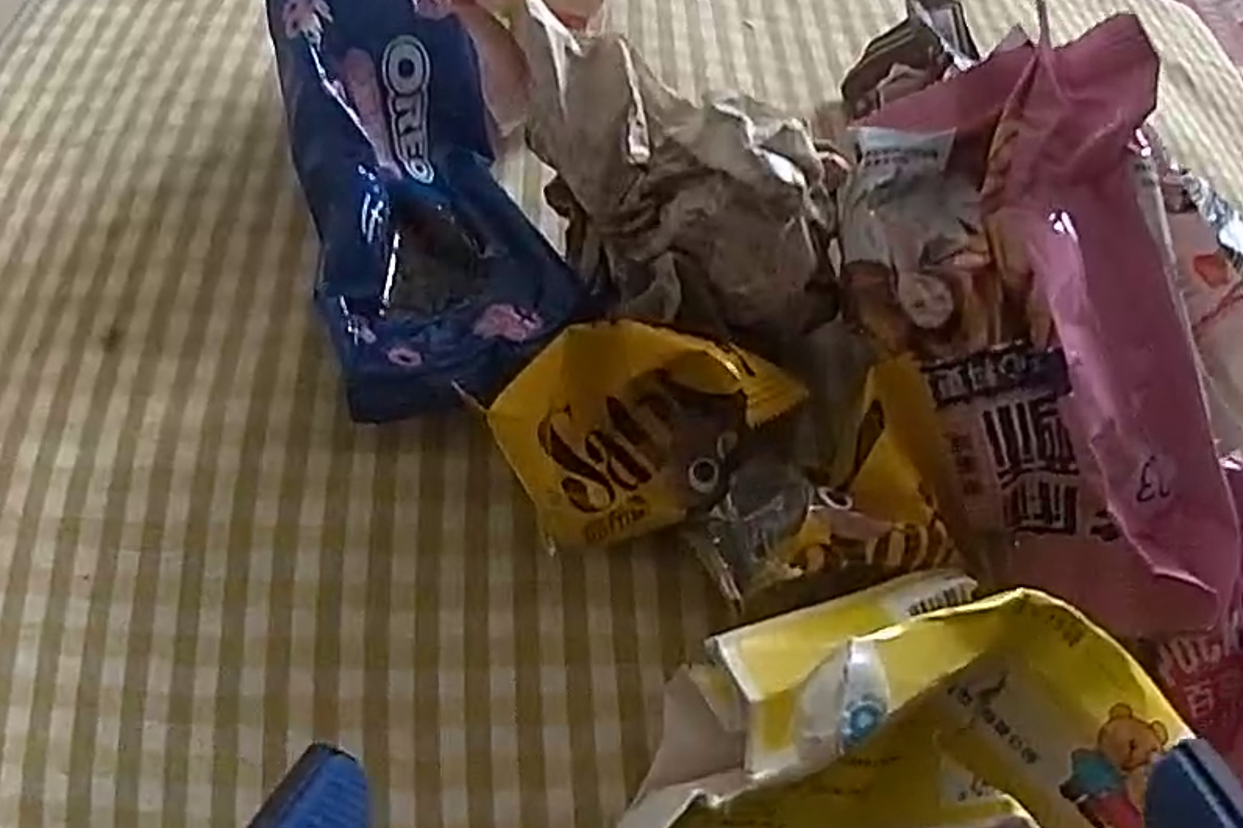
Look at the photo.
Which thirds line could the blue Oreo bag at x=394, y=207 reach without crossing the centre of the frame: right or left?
left
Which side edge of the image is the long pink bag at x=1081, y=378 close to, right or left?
right
